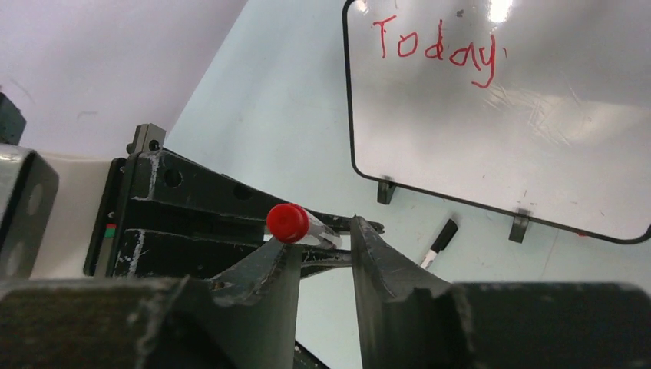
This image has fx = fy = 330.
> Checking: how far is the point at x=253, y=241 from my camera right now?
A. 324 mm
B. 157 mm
B
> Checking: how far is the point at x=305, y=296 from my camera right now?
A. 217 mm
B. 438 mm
B
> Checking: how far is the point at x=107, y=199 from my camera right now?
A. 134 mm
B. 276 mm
A
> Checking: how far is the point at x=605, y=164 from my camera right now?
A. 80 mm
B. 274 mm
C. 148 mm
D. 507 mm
B
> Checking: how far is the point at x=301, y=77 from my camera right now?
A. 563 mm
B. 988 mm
A
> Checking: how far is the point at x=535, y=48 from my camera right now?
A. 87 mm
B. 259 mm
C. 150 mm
B
